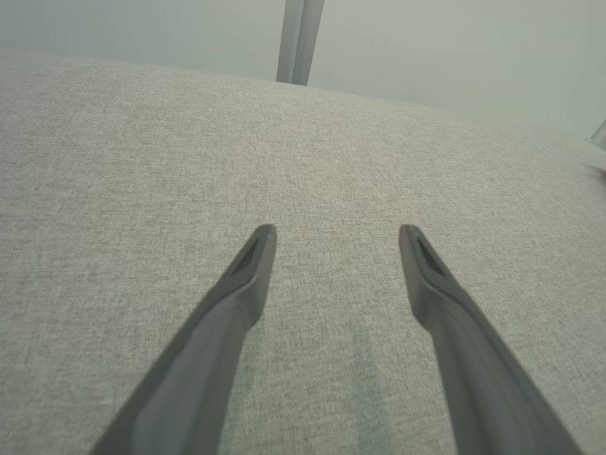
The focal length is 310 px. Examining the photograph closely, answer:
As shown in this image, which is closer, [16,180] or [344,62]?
[16,180]

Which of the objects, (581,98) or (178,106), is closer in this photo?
(178,106)

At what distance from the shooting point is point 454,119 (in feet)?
1.108

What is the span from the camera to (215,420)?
0.068 meters

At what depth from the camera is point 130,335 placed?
0.117 meters

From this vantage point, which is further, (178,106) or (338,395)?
(178,106)

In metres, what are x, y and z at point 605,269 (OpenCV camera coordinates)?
(0.216, 0.031, 0.198)

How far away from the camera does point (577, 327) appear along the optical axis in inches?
6.24

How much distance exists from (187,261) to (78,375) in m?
0.054

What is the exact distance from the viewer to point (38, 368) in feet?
0.343

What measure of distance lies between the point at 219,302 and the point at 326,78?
63.8cm

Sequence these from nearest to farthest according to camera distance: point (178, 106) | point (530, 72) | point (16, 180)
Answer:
point (16, 180)
point (178, 106)
point (530, 72)

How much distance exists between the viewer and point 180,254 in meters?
0.143

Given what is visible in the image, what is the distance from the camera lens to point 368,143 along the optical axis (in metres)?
0.247

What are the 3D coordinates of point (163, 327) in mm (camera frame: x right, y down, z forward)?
(-52, 38, 121)

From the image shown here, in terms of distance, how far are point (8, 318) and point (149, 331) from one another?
0.048 meters

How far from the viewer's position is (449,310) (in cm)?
7.6

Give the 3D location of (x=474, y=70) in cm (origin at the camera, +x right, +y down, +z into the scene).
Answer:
(38.6, -35.5, 64.8)

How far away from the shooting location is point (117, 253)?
0.451 ft

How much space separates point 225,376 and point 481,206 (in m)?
0.215

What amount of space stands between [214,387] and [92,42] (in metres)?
0.637

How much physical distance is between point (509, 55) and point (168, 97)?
747 millimetres

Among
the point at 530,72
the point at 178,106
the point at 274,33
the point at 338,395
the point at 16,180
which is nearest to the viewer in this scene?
the point at 338,395
